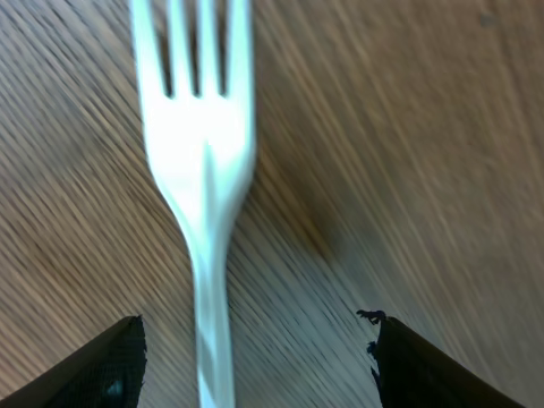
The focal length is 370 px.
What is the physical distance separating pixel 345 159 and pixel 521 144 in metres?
0.058

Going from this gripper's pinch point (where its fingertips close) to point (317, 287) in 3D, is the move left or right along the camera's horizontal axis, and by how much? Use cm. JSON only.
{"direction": "right", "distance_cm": 1.8}

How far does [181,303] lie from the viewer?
112mm

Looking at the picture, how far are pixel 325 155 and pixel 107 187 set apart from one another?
61 mm

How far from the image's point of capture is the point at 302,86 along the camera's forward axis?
99 millimetres

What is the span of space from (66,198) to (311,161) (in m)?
0.068

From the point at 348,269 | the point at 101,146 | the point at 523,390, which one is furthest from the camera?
the point at 523,390

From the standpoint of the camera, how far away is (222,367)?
0.383 feet

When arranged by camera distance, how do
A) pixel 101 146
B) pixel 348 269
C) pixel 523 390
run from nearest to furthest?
pixel 101 146 < pixel 348 269 < pixel 523 390

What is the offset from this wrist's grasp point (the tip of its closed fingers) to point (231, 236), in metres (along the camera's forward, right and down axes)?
(0.013, -0.009, -0.025)

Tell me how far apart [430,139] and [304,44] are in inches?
1.85

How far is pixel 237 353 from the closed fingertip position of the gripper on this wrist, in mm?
31

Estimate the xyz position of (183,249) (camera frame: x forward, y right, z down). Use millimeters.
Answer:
(107, -26, 13)

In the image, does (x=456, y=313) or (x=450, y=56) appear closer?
(x=450, y=56)

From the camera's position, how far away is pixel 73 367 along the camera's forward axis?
0.066m

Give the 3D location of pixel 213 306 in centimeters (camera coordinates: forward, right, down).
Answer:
(10.8, -1.7, 3.0)

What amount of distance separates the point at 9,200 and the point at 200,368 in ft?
0.244

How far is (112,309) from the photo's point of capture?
0.356 feet

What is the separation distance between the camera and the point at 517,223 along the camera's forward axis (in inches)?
4.94

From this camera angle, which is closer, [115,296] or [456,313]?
[115,296]

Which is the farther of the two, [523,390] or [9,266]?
[523,390]

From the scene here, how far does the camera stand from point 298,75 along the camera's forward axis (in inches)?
3.85

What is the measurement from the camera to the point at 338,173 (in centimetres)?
10.8

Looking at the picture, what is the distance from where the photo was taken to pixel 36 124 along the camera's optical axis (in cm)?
9.0

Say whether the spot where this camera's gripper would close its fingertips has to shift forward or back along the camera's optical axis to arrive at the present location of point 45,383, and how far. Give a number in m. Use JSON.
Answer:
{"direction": "back", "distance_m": 0.035}

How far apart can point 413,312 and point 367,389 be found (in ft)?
0.114

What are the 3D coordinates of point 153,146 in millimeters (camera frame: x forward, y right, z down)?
(94, -31, -15)
